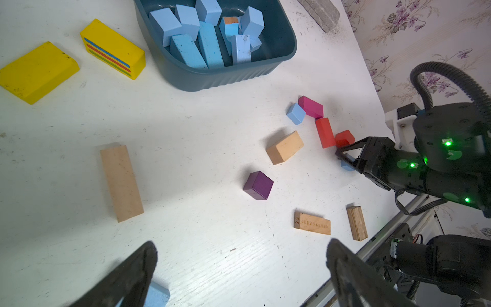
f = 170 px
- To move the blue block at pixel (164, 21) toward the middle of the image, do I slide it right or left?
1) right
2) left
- 1
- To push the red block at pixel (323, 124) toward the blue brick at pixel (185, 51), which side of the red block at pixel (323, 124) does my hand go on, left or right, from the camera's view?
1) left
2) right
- 2
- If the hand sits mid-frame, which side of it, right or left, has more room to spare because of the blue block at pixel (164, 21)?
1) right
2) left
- 1
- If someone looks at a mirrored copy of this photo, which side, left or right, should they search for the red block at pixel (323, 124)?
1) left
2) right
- 1
